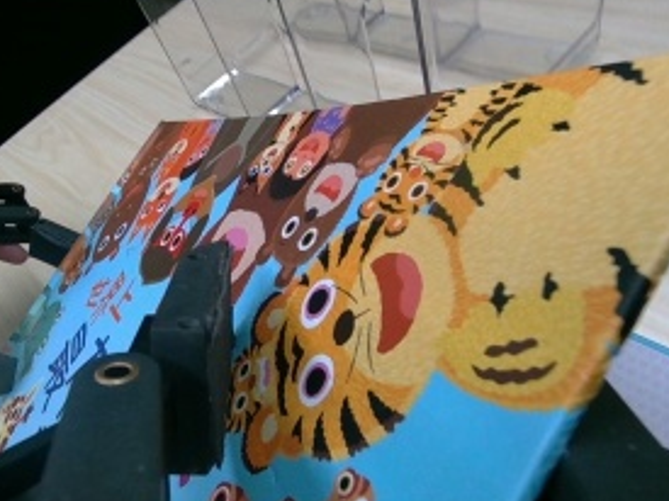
[INFO] depth diff the spot at (407, 71) - the spot at (662, 395) (cm): 14.9
[INFO] range the spot at (266, 366) to the book at (431, 266) (cm): 3.6
[INFO] the book at (431, 266) observed depth (cm): 7.8
[INFO] the spot at (25, 229) vs the spot at (329, 465) depth delta (cm): 19.2
[INFO] further back: the spot at (461, 280) or the spot at (266, 366): spot at (266, 366)
[INFO] camera-to-spot at (45, 66) distance (cm): 73.4
[INFO] distance the spot at (329, 465) to the spot at (25, 229) (cm): 25.7
[INFO] Euclidean distance the spot at (407, 71) to the spot at (45, 66) (cm): 62.8
